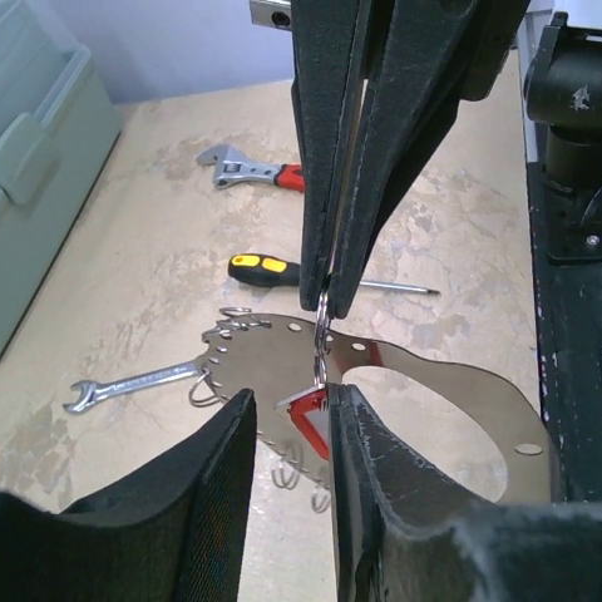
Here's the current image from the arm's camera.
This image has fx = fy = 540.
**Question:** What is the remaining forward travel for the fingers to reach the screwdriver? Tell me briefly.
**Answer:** The approach-axis offset between the TCP and the screwdriver is 278 mm.

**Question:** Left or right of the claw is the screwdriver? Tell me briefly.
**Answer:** From the hand's current position, the screwdriver is to the left.

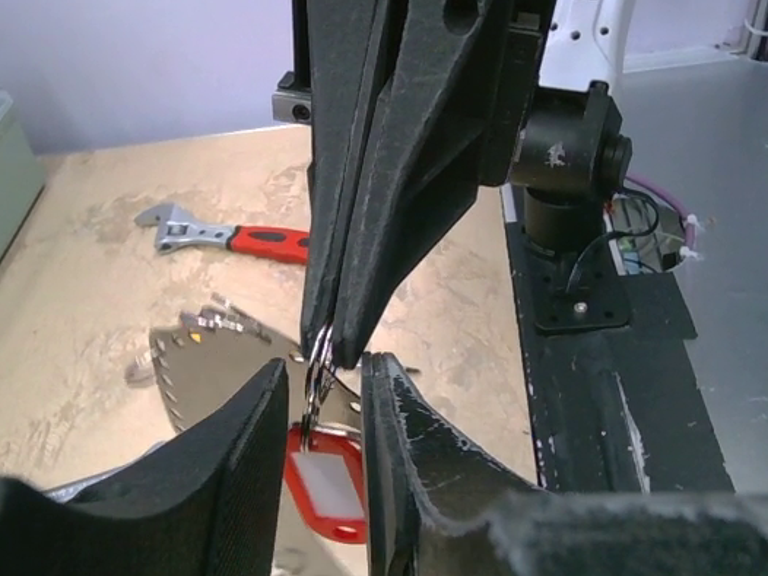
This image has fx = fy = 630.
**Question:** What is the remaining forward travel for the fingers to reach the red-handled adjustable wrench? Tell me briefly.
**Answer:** The approach-axis offset between the TCP and the red-handled adjustable wrench is 324 mm.

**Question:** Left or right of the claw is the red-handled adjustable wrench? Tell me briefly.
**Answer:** From the hand's current position, the red-handled adjustable wrench is to the left.

